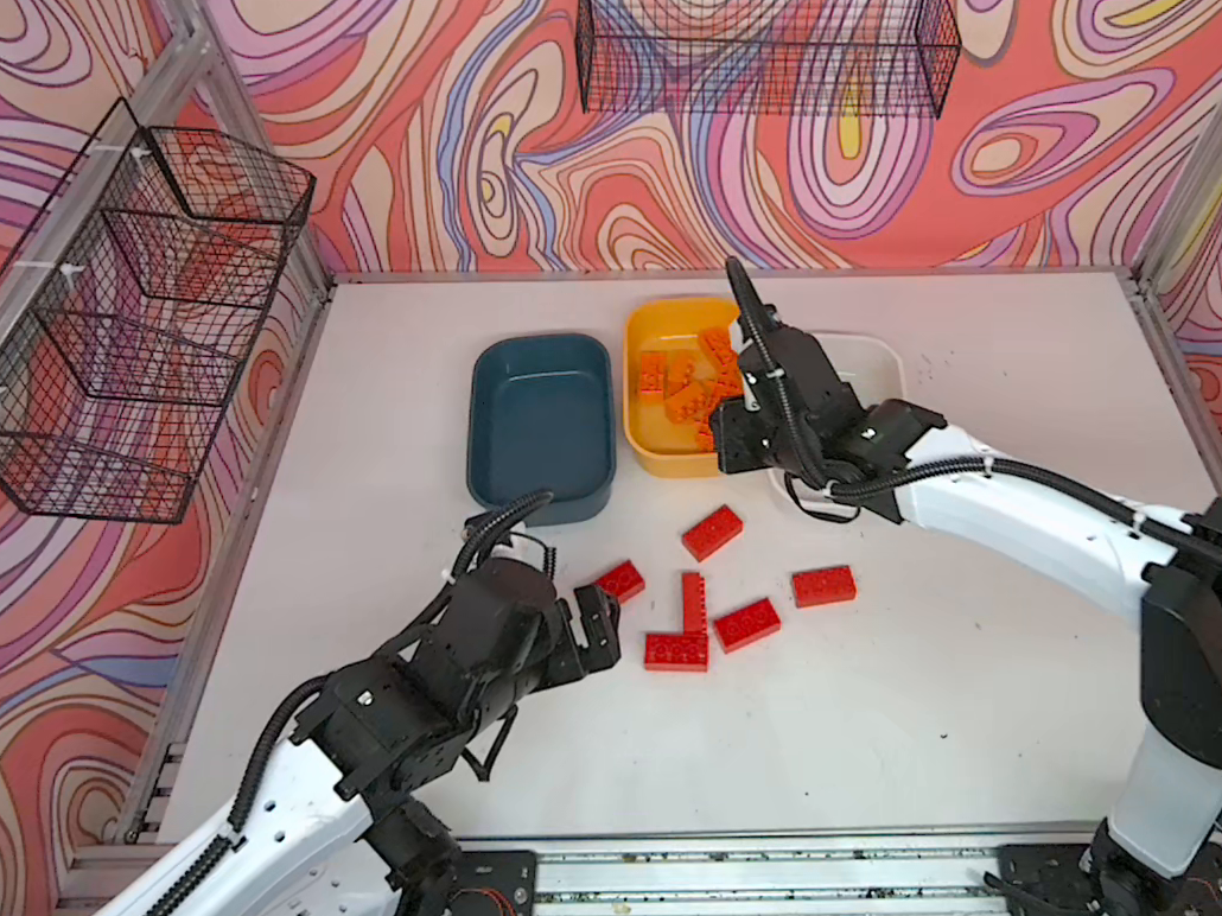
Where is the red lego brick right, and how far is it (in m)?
(831, 585), 0.927 m
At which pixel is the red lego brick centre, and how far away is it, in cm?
(749, 623), 89.5 cm
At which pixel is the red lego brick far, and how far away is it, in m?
(706, 535), 0.971 m
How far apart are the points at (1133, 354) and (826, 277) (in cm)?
43.0
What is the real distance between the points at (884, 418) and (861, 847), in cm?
41.7
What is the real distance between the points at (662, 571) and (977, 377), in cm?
49.2
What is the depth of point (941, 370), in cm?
114.1
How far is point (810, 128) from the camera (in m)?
1.12
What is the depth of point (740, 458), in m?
0.78
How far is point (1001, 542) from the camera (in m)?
0.57
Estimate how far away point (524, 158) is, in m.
1.15
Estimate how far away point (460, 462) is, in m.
0.96
